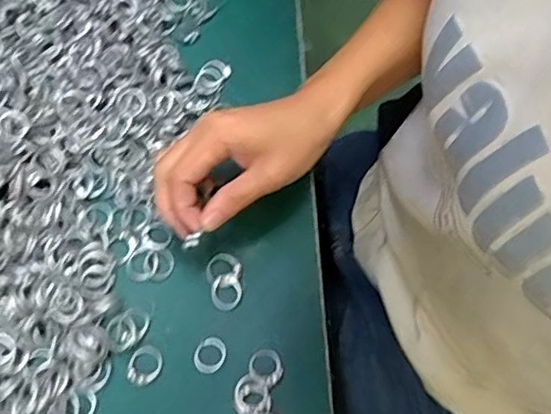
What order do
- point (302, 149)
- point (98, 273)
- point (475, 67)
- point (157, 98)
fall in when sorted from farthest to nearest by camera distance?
1. point (157, 98)
2. point (98, 273)
3. point (302, 149)
4. point (475, 67)

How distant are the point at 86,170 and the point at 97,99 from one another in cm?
5.6

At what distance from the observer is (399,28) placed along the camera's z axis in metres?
0.391

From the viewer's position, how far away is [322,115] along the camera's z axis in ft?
1.172

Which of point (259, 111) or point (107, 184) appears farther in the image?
point (107, 184)

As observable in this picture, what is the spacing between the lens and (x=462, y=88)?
0.904 feet

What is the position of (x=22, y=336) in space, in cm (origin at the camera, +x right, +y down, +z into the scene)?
(-16.2, 8.3, 35.9)

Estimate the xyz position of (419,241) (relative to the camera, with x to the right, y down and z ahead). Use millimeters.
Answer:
(102, 25, 399)

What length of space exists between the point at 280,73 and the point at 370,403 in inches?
11.22

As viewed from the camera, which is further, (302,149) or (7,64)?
(7,64)

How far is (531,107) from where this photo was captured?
0.244 metres

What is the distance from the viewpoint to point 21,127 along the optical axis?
403 millimetres

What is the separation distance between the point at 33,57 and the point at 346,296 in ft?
1.059

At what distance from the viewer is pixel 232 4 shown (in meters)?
0.502

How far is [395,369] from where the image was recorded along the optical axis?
18.37 inches

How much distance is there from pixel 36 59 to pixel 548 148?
37.3cm

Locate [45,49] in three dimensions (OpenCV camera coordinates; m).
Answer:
(-0.182, -0.124, 0.445)

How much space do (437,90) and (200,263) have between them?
0.200 meters

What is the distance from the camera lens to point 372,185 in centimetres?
52.3

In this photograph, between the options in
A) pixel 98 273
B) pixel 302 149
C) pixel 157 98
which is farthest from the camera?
pixel 157 98

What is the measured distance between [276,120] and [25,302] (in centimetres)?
20.1

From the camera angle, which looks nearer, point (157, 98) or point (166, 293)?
point (166, 293)

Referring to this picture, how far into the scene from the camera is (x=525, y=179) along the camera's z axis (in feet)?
0.780
